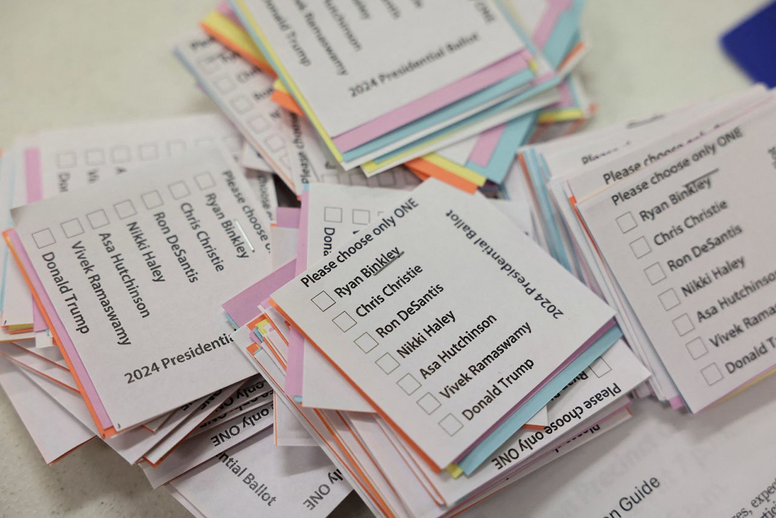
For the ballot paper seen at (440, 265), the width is 12 centimeters.
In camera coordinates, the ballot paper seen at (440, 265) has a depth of 39 centimeters.
